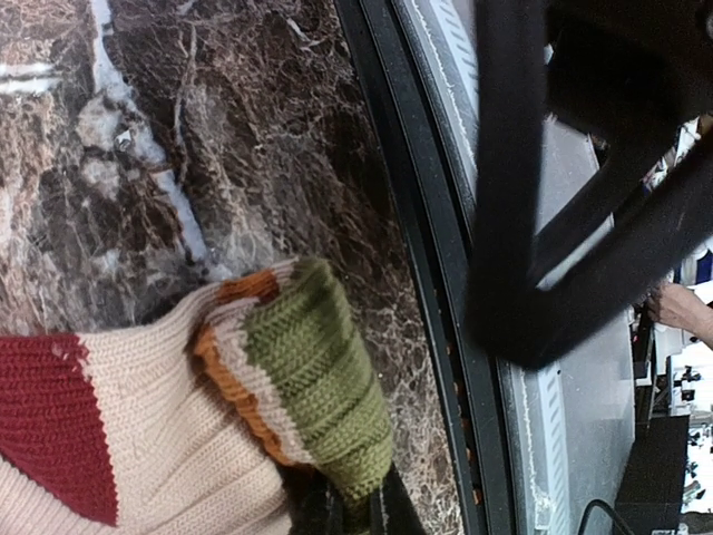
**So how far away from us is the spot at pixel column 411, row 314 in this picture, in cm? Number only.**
13.5

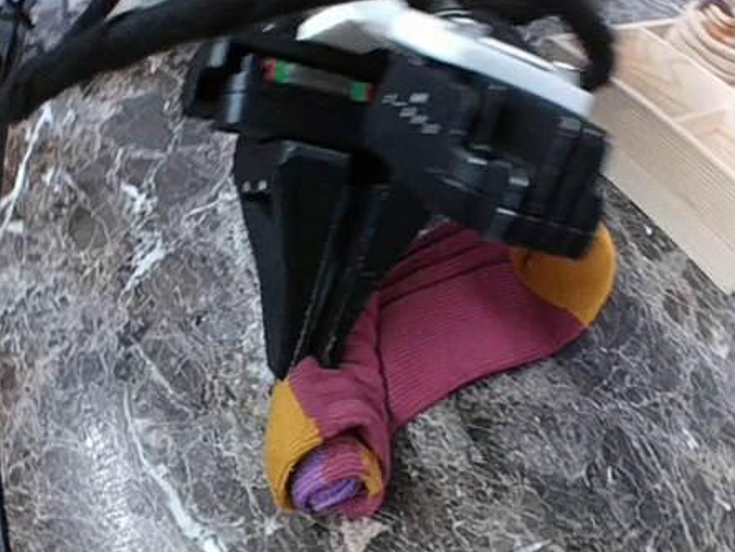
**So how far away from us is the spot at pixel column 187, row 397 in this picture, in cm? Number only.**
20.5

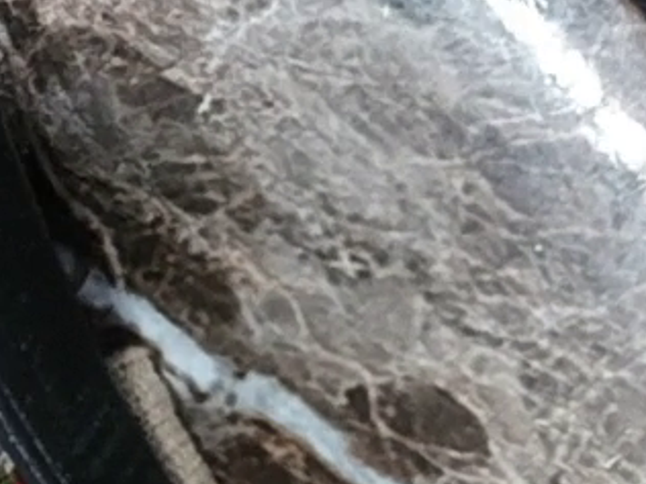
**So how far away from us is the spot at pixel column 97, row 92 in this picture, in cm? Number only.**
9.6

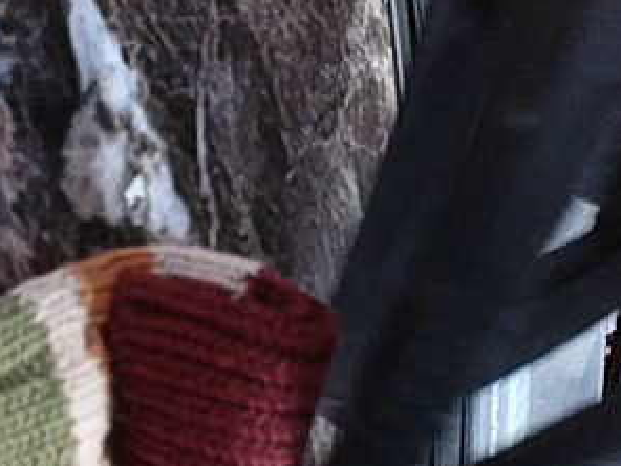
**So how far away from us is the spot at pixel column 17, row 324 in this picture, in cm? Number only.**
6.6

